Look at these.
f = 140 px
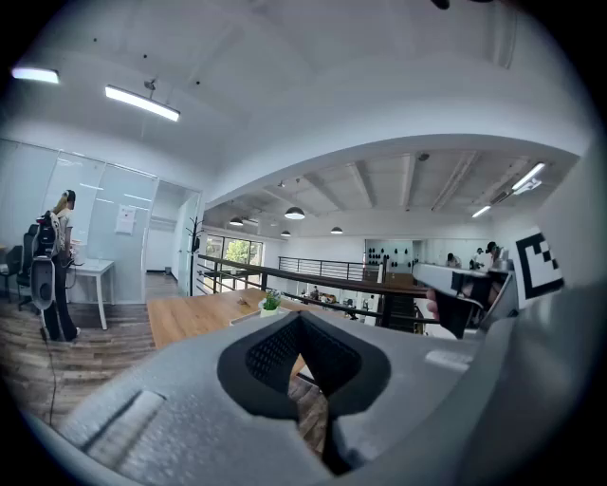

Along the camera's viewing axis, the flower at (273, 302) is seventy-five centimetres out.
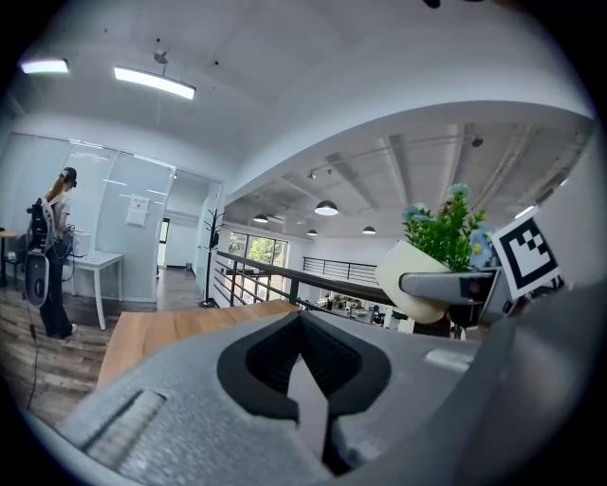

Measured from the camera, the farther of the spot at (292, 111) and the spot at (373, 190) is the spot at (373, 190).
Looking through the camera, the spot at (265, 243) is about seven hundred six centimetres away.
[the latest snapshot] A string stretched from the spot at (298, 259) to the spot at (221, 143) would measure six hundred sixty-six centimetres.
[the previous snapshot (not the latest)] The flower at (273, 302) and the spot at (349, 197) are five hundred seventy-one centimetres apart.
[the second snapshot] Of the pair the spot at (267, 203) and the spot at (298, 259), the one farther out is the spot at (298, 259).
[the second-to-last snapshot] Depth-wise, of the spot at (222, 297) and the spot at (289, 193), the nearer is the spot at (222, 297).
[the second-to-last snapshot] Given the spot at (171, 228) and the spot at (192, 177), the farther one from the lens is the spot at (171, 228).
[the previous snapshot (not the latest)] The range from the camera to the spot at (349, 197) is five hundred sixty centimetres.
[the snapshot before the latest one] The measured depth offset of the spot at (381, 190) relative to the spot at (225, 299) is three hundred seventy-four centimetres.
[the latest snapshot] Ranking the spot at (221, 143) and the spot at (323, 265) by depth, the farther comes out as the spot at (323, 265).
